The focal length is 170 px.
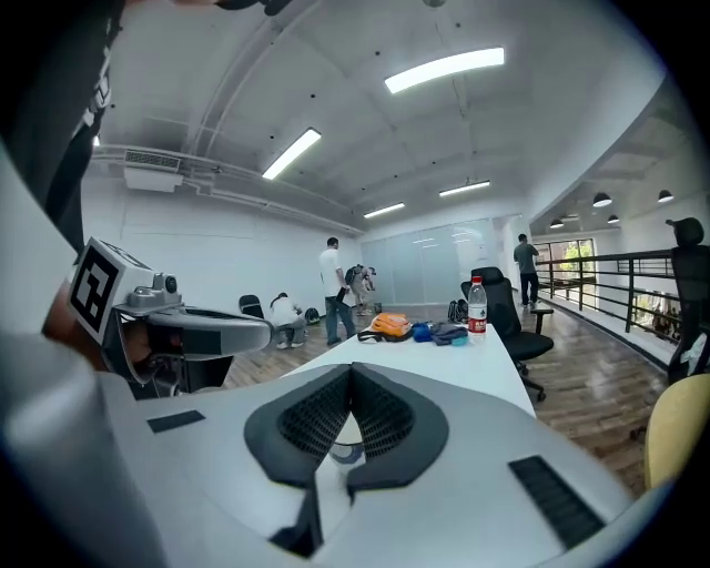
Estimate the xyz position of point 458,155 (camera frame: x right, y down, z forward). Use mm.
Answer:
(2589, -3029, 3083)

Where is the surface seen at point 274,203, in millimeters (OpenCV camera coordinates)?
(-1642, -1658, 3219)

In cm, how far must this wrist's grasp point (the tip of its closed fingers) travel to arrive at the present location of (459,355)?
51.5

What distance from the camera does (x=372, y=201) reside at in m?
5.30

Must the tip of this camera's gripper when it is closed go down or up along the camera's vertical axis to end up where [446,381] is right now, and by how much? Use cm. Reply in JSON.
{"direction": "down", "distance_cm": 19.6}

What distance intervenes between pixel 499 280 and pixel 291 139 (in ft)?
12.63

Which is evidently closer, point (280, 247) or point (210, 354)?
point (210, 354)

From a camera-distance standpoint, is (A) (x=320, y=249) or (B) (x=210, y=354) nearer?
(B) (x=210, y=354)

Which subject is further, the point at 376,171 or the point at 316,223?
the point at 316,223

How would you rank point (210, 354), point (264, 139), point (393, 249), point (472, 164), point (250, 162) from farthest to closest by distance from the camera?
1. point (393, 249)
2. point (472, 164)
3. point (250, 162)
4. point (264, 139)
5. point (210, 354)

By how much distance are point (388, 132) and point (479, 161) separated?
256.2cm

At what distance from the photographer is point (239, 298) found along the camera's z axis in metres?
3.00

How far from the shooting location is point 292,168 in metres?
3.39

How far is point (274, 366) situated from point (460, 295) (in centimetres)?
475.5

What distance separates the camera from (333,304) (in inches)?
108.89

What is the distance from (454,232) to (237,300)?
18.716 feet

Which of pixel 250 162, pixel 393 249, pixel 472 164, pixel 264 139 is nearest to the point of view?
pixel 264 139

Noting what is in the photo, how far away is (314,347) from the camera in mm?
2611

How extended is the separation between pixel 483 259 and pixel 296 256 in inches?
198.67

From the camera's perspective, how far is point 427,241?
4.75m

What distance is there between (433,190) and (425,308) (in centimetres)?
365.0

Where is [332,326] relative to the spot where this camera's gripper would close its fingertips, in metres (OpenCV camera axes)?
(-0.316, 0.712, 2.639)

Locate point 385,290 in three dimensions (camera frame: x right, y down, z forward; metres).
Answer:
(1.127, 0.299, 5.489)

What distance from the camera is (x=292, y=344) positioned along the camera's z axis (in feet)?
9.29

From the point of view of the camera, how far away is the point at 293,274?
4.11 m

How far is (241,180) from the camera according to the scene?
107.86 inches

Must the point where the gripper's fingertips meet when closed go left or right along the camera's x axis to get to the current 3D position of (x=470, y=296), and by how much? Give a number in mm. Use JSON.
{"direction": "right", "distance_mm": 429}
